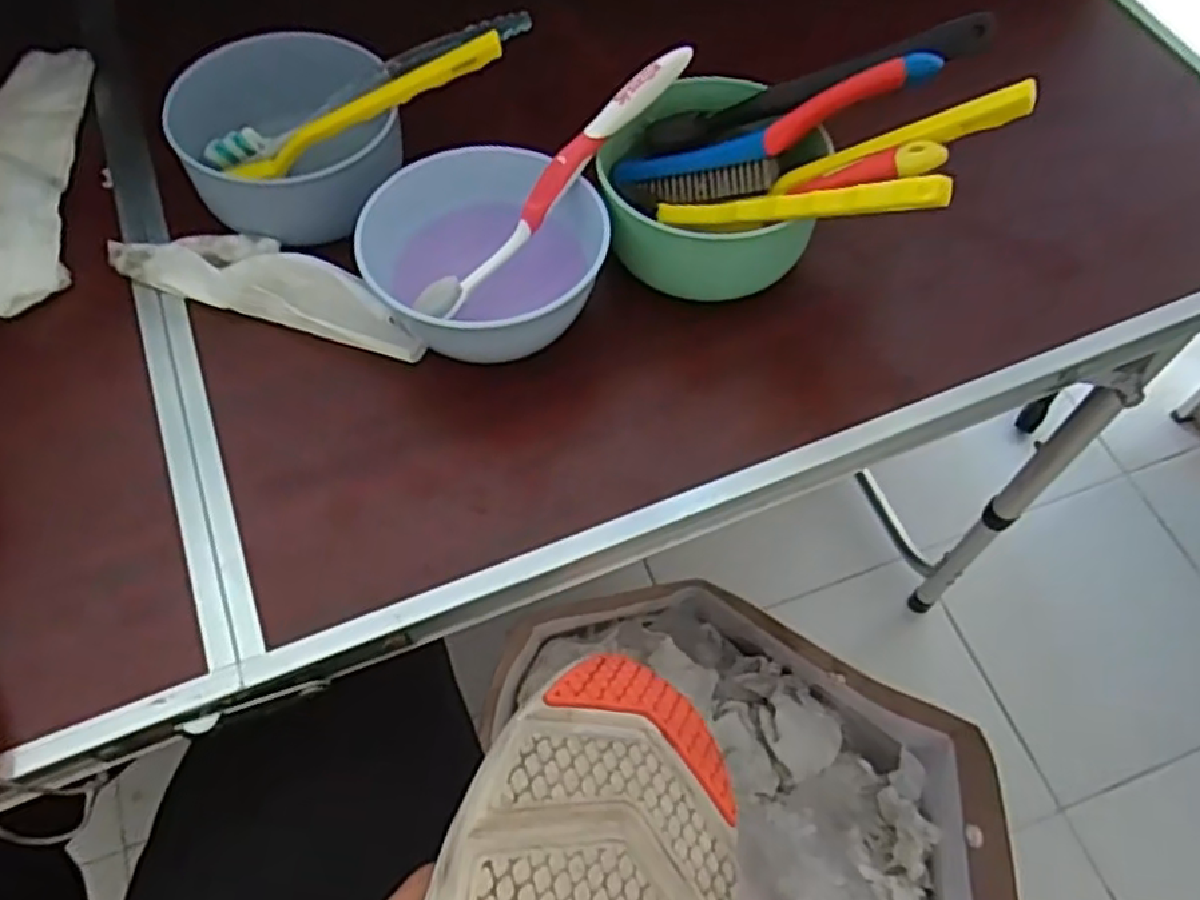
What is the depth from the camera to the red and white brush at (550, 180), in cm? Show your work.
Edges: (691, 46), (427, 316)
Real size across the line of sight ≈ 17.8 cm
Apparent size = √((691 − 427)² + (316 − 46)²) = 378 px
Focal length ≈ 880 px
Depth = focal length × real size ÷ apparent size = 880 × 17.8 ÷ 378 = 41.4 cm
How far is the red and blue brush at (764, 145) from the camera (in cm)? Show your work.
Edges: (615, 188), (944, 64)
Real size across the line of sight ≈ 16.6 cm
Apparent size = √((944 − 615)² + (188 − 64)²) = 352 px
Depth = focal length × real size ÷ apparent size = 880 × 16.6 ÷ 352 = 41.5 cm
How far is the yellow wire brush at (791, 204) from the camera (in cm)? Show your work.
Edges: (655, 217), (952, 190)
Real size across the line of sight ≈ 13.1 cm
Apparent size = √((952 − 655)² + (217 − 190)²) = 298 px
Depth = focal length × real size ÷ apparent size = 880 × 13.1 ÷ 298 = 38.7 cm
